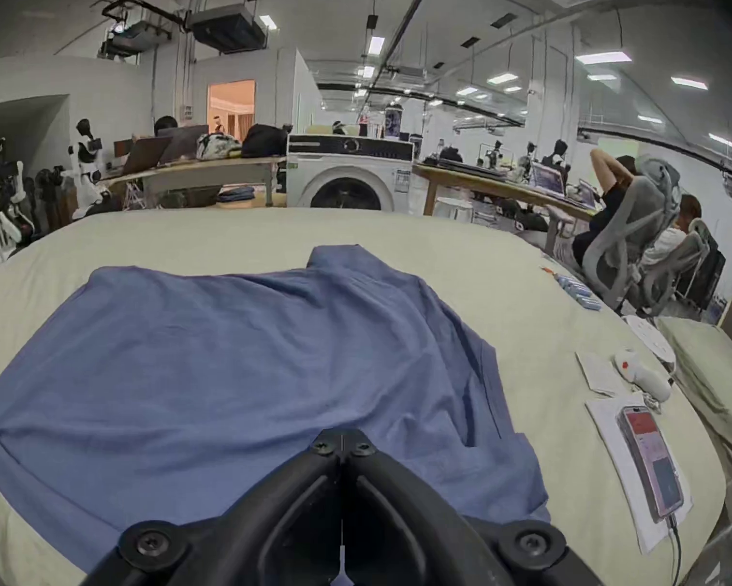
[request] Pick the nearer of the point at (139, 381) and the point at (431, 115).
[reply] The point at (139, 381), by the look of it.
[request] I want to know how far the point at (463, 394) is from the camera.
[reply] That's 0.252 m.
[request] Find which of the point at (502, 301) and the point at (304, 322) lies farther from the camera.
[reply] It would be the point at (502, 301).
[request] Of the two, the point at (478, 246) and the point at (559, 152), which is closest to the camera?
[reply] Going with the point at (478, 246).
